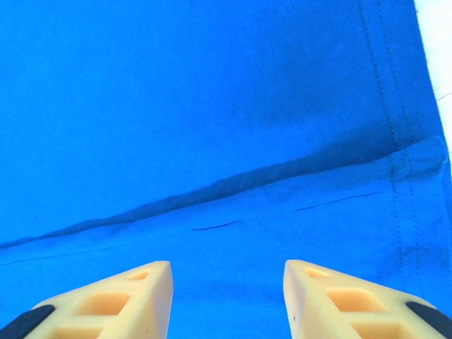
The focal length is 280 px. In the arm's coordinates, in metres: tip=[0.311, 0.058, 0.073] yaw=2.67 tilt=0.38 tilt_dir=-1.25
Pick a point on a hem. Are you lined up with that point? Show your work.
Hem: at (395, 141)
Going straight down, the gripper lands at: (257, 214)
Error right in the picture ≈ 0.063 m
Error up in the picture ≈ 0.040 m
Picture right, in the arm's axes = (cos(yaw), sin(yaw)) = (cos(2.67), sin(2.67)) = (-0.891, 0.454)
Picture up, in the arm's axes = (-sin(yaw), cos(yaw)) = (-0.454, -0.891)
Move = error right × picture right + error up × picture up = 0.063 × (-0.891, 0.454) + 0.040 × (-0.454, -0.891) = (-0.074, -0.007) m
Target = tip + move = (0.311, 0.058) + (-0.074, -0.007) = (0.237, 0.051) m
Distance to move = √((-0.074)² + (-0.007)²) = 0.074 m
Lined up (within 0.02 m)? 0.074 ≥ 0.02, so no
